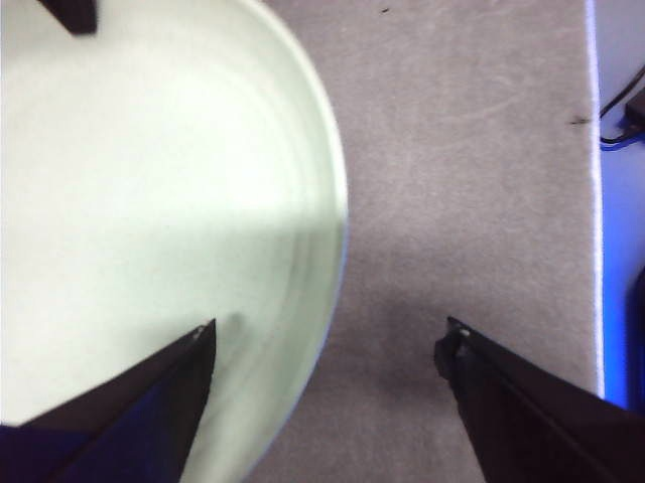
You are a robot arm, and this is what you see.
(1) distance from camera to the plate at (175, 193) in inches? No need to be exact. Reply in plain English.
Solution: The estimated depth of the plate from the camera is 7 inches.
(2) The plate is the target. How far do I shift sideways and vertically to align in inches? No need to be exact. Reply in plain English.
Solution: The lateral and vertical move bringing the gripper in line with the plate is 2 inches left and 1 inch up.
